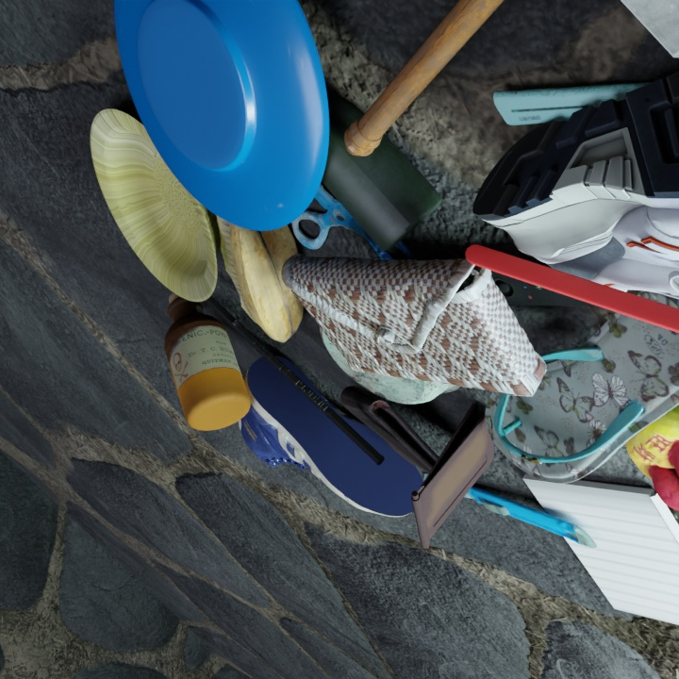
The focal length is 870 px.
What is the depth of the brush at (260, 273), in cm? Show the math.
Edge pixels: (217, 218), (286, 341)
Real size across the view: about 12.5 cm
Size in pixels = sqrt((286 - 217)^2 + (341 - 218)^2) = 141 px
Depth = focal length * real size / size in pixels = 870 * 12.5 / 141 = 77.1 cm
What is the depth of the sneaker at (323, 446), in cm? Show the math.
Edge pixels: (245, 375), (417, 489)
Real size across the view: about 23.0 cm
Size in pixels = sqrt((417 - 245)^2 + (489 - 375)^2) = 206 px
Depth = focal length * real size / size in pixels = 870 * 23.0 / 206 = 97.1 cm
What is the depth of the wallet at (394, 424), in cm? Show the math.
Edge pixels: (345, 387), (436, 464)
Real size across the view: about 11.8 cm
Size in pixels = sqrt((436 - 345)^2 + (464 - 387)^2) = 119 px
Depth = focal length * real size / size in pixels = 870 * 11.8 / 119 = 86.3 cm
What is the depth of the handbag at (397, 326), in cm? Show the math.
Edge pixels: (284, 266), (541, 380)
Real size across the view: about 20.5 cm
Size in pixels = sqrt((541 - 284)^2 + (380 - 266)^2) = 281 px
Depth = focal length * real size / size in pixels = 870 * 20.5 / 281 = 63.5 cm
